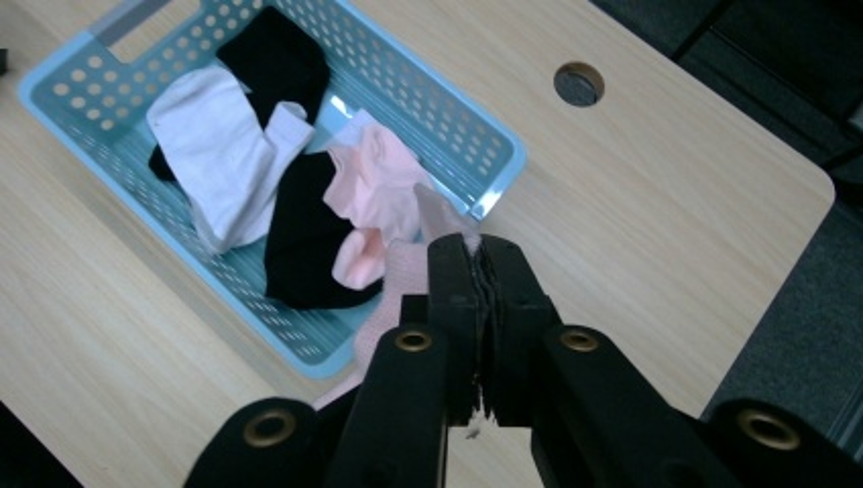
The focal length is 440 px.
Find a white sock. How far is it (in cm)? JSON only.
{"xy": [228, 143], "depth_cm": 35.5}
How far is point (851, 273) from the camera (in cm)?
112.3
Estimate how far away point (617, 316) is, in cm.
36.8
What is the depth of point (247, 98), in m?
0.383
